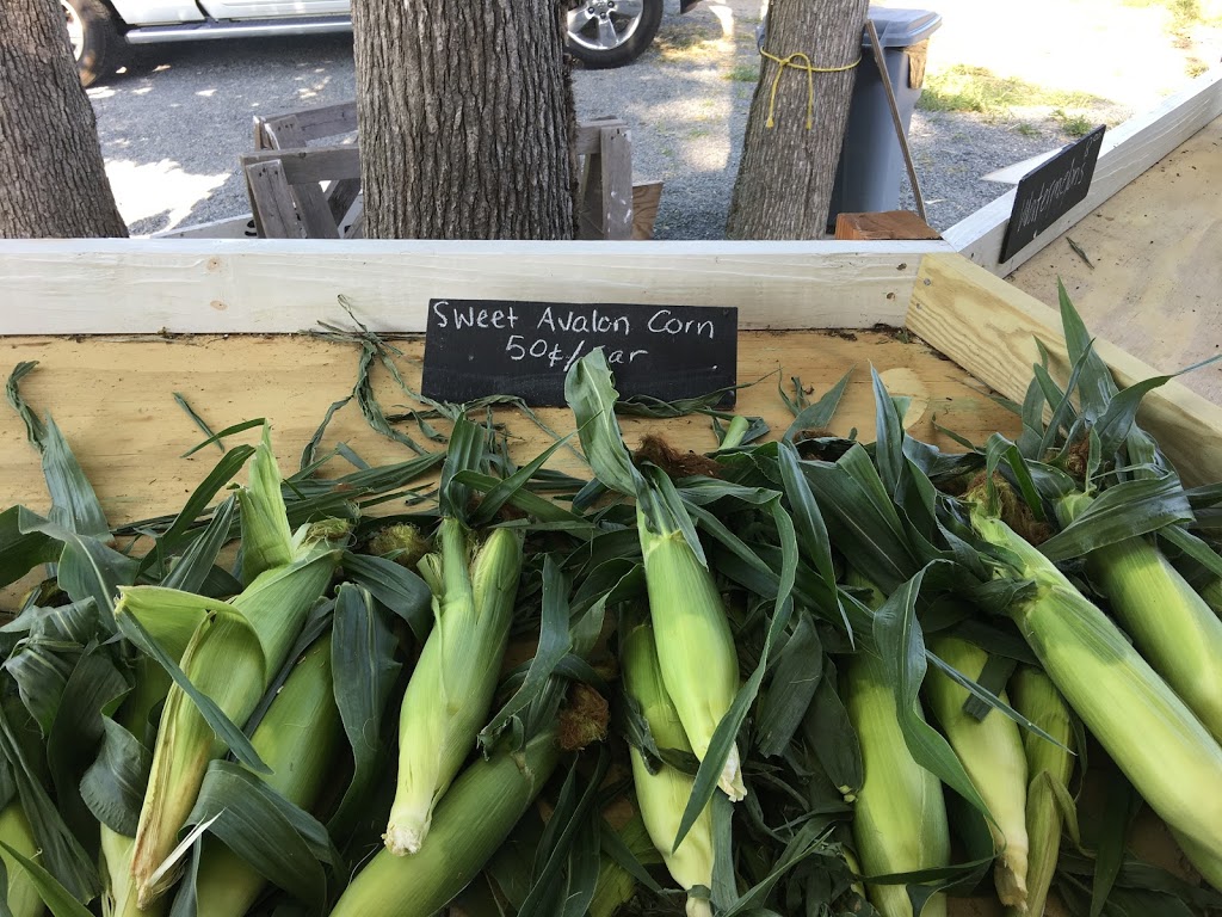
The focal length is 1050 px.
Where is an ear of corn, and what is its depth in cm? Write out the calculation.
Position in the image: (223, 679)
Opposite edges: (139, 903), (309, 553)
Apparent span = √((309 − 139)² + (903 − 553)²) = 389 px
Actual span ≈ 23.8 cm
Depth = focal length × actual span ÷ apparent span = 1050 × 23.8 ÷ 389 = 64.2 cm
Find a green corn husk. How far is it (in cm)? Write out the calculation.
Position in the image: (452, 671)
Opposite edges: (406, 853), (494, 529)
Apparent span = √((494 − 406)² + (853 − 529)²) = 336 px
Actual span ≈ 21.2 cm
Depth = focal length × actual span ÷ apparent span = 1050 × 21.2 ÷ 336 = 66.2 cm
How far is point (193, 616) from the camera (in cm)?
64.3
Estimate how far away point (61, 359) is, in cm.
93.0
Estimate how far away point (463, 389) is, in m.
0.895
